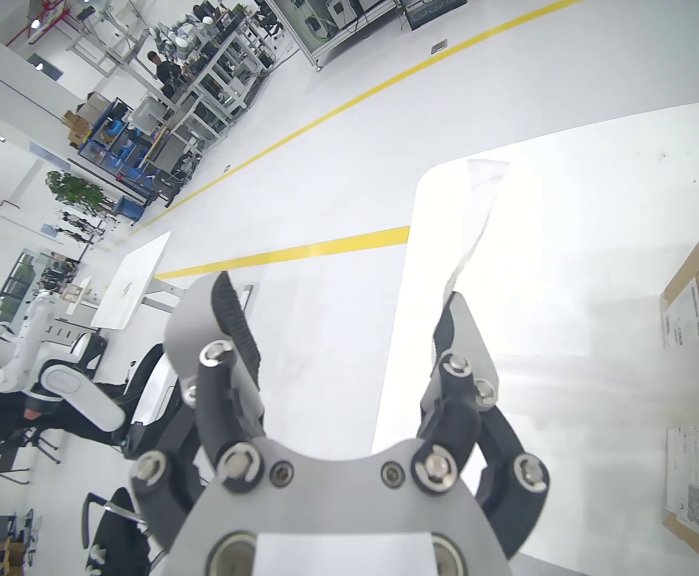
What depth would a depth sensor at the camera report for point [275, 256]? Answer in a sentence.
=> The distance from the camera to point [275, 256] comes out to 6.2 ft.
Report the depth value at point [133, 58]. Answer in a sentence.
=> Point [133, 58] appears at a camera distance of 12.5 ft.
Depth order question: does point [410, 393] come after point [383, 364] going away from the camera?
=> no
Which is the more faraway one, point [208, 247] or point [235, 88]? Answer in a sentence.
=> Of point [208, 247] and point [235, 88], the more remote from the camera is point [235, 88].
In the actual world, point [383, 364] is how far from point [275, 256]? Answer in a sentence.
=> Taking depth into account, point [383, 364] and point [275, 256] are 3.8 ft apart.
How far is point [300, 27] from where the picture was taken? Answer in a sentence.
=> Point [300, 27] is at a depth of 8.7 ft.
